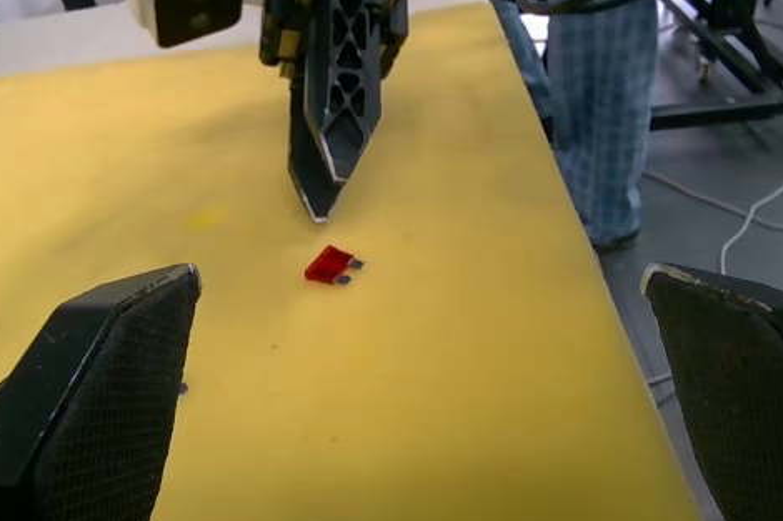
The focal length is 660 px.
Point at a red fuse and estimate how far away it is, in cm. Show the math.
Pixel: (330, 268)
Edges: (319, 257), (349, 282)
Size in the image = √((349 − 319)² + (282 − 257)²) = 39 px
Actual size ≈ 1.6 cm
Distance = focal length × actual size / size in the image = 660 × 1.6 / 39 = 27.1 cm
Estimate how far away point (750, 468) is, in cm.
7.6
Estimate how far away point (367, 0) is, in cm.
27.4
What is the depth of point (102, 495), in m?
0.068
